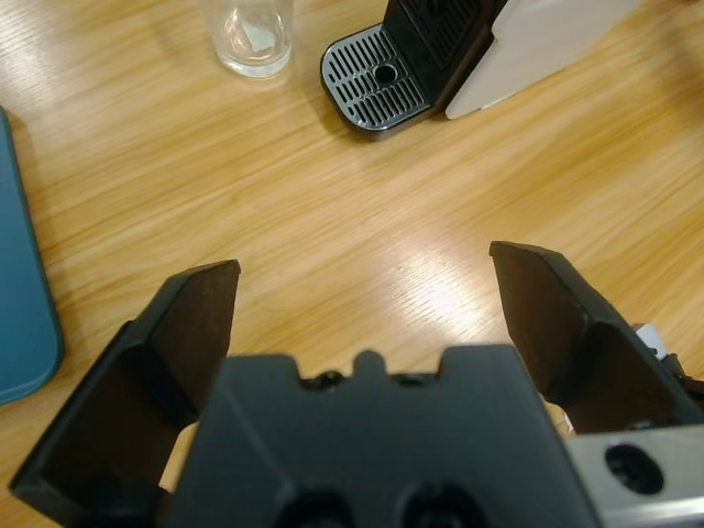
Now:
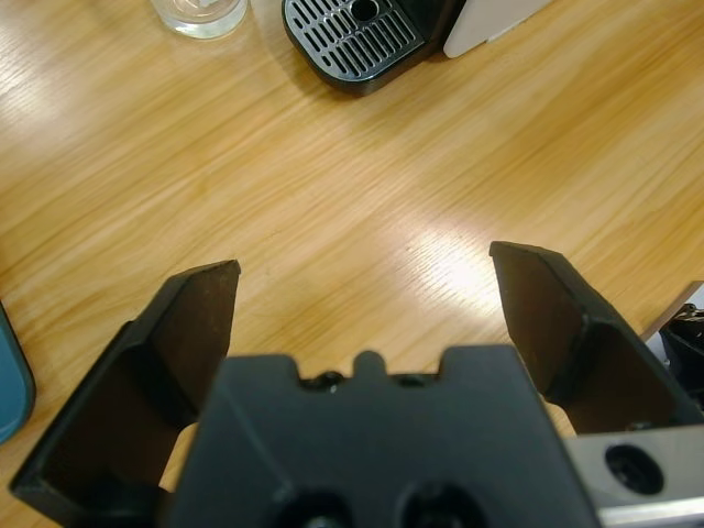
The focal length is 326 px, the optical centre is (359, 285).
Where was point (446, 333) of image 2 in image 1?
[424, 344]
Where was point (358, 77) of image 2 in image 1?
[374, 126]
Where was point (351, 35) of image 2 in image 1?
[373, 93]
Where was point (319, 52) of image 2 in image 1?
[346, 103]
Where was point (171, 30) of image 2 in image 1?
[224, 66]
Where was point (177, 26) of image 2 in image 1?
[230, 64]
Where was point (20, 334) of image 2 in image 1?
[57, 302]
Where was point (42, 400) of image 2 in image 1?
[68, 362]
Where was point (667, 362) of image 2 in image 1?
hidden
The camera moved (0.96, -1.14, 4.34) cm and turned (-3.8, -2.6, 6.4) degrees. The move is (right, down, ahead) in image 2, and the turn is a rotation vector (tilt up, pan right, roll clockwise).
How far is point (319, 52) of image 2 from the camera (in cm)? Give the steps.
Same point in image 1: (346, 103)
Lens distortion: small
With the camera's turn undone = (346, 103) rotated by (3.8, 2.6, -6.4) degrees = (338, 76)
Disparity in y = 76 − 52 = 24 px
Pixels from centre = 76 − 285 = -209 px
Depth = (focal length × move down − pixels from centre × move ahead) / disparity = (326 × (-1.14) − (-209) × 4.34) / 24 = (-371.64 − (-907.06)) / 24 = 535.42 / 24 = 22.3 cm
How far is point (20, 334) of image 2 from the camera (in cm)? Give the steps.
Same point in image 1: (57, 302)
Lens distortion: too large to triangulate
Depth by eye ≈ 20.6 cm
